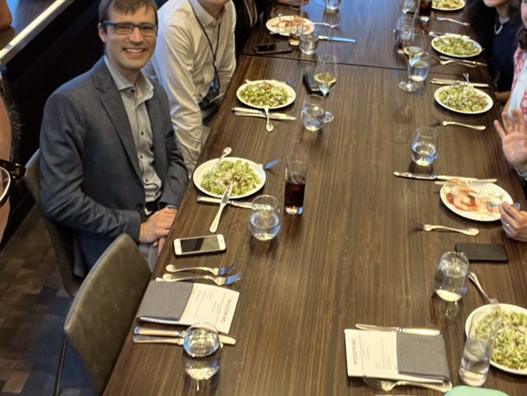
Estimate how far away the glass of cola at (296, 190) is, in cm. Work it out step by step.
Endpoints: (297, 160), (293, 215)
Physical span ≈ 16.9 cm
Span in the image = √((297 - 293)² + (215 - 160)²) = 55 px
Focal length ≈ 660 px
Depth = focal length × physical span / span in the image = 660 × 16.9 / 55 = 202.8 cm
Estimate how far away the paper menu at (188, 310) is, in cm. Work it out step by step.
Endpoints: (142, 298), (235, 311)
Physical span ≈ 23.7 cm
Span in the image = √((235 - 142)² + (311 - 298)²) = 94 px
Depth = focal length × physical span / span in the image = 660 × 23.7 / 94 = 166.4 cm
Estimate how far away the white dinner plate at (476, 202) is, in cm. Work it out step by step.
Endpoints: (439, 197), (513, 201)
Physical span ≈ 24.1 cm
Span in the image = √((513 - 439)² + (201 - 197)²) = 74 px
Depth = focal length × physical span / span in the image = 660 × 24.1 / 74 = 214.9 cm
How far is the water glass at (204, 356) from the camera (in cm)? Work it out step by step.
Endpoints: (202, 324), (202, 381)
Physical span ≈ 13.3 cm
Span in the image = 381 - 324 = 57 px
Depth = focal length × physical span / span in the image = 660 × 13.3 / 57 = 154.0 cm
